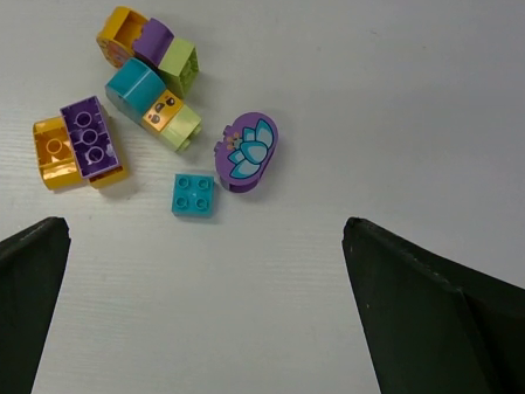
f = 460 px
Q: Is the purple plastic brick at 83,117 left or right of the gripper, and by how much?
a: left by 99 mm
b: right by 99 mm
A: a
Q: Give me the depth of the purple plastic brick at 83,117.
a: 378 mm
b: 173 mm
A: a
Q: Distance, please: fingertips to the yellow-green brick at 185,124.
a: 230 mm
b: 143 mm
A: a
